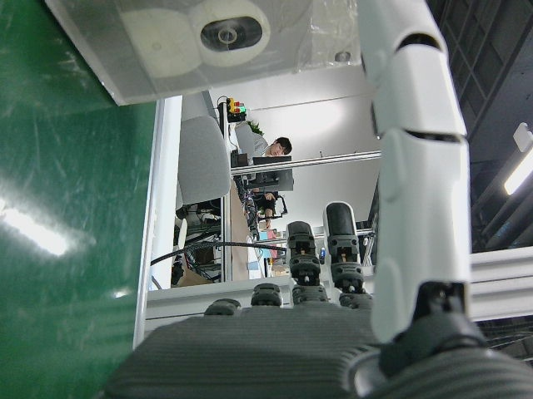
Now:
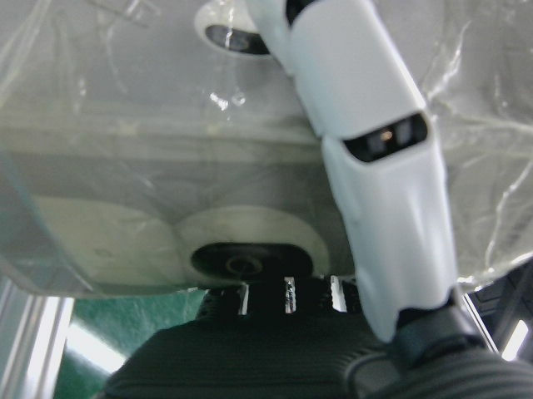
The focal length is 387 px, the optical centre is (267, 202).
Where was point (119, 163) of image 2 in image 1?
out of view
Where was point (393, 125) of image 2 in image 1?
moved
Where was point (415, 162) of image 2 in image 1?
moved
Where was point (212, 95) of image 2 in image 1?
out of view
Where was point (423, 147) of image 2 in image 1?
moved
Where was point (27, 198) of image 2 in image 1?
out of view
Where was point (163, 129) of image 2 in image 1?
out of view
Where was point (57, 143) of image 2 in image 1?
out of view
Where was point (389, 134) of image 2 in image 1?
moved
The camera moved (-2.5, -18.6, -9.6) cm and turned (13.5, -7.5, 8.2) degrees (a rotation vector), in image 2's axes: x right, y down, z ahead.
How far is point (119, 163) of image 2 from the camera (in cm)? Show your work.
Same point in image 1: out of view, so can't triangulate
Estimated depth ≈ 9.1 cm
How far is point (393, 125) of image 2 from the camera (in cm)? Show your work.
Same point in image 1: it moved, so can't triangulate
Estimated depth ≈ 7.2 cm
